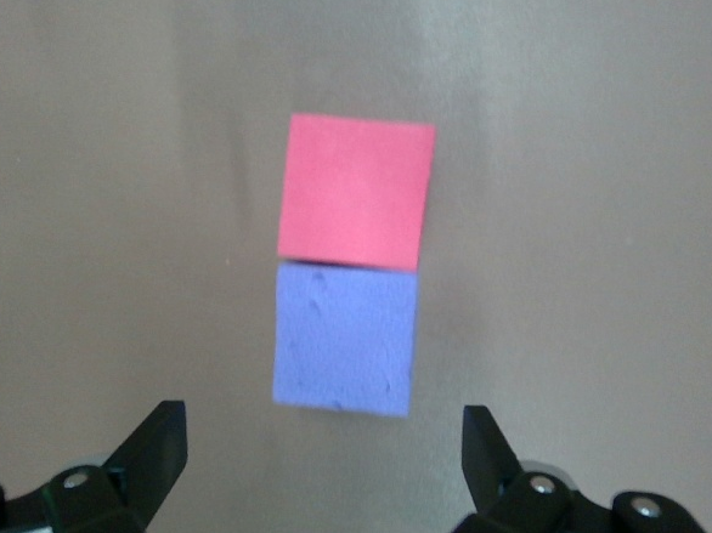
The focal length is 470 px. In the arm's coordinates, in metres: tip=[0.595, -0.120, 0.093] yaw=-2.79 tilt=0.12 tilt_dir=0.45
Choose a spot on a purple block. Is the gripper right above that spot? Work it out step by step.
Purple block: at (344, 339)
Going straight down, the gripper lands at: (341, 389)
Gap right in the image ≈ 0.002 m
Gap up in the image ≈ 0.022 m
Image right, in the arm's axes = (cos(yaw), sin(yaw)) = (cos(-2.79), sin(-2.79)) = (-0.939, -0.344)
Image up, in the arm's axes = (-sin(yaw), cos(yaw)) = (0.344, -0.939)
Move = gap right × image right + gap up × image up = 0.002 × (-0.939, -0.344) + 0.022 × (0.344, -0.939) = (0.006, -0.021) m
Target = tip + move = (0.595, -0.120) + (0.006, -0.021) = (0.601, -0.141) m
Length of the move = √(0.006² + (-0.021)²) = 0.022 m
Lined up (within 0.02 m)? 0.022 ≥ 0.02, so no
